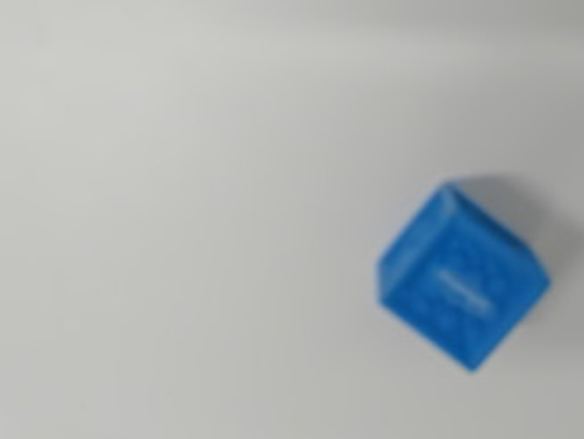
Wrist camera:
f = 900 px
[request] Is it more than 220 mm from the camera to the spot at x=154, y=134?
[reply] yep
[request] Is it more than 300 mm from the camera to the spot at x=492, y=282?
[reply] yep
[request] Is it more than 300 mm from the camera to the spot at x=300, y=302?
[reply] yep
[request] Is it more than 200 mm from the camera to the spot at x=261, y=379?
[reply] yep
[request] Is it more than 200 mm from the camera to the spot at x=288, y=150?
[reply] yep
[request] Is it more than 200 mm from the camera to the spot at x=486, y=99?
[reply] yep
